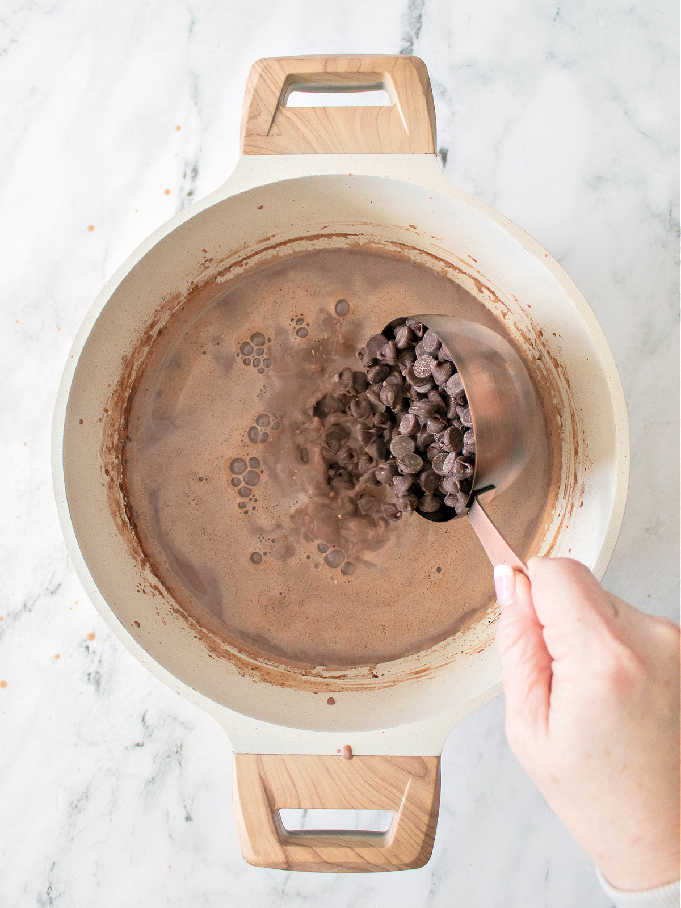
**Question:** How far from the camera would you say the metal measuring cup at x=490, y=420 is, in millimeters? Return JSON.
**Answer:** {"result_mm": 295}

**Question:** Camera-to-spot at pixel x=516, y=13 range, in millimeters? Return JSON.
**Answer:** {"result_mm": 354}

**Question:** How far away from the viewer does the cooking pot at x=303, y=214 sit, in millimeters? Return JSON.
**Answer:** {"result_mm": 326}

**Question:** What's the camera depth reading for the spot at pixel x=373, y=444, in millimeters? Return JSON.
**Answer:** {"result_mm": 327}

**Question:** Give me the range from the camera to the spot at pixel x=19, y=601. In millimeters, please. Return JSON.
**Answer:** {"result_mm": 353}

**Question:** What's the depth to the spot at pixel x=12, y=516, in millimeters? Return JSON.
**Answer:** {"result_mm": 353}

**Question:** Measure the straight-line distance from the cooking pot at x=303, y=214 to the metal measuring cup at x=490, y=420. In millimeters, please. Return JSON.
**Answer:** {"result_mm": 126}

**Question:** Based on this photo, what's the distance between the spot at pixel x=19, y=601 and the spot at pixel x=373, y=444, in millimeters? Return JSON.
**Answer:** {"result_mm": 189}

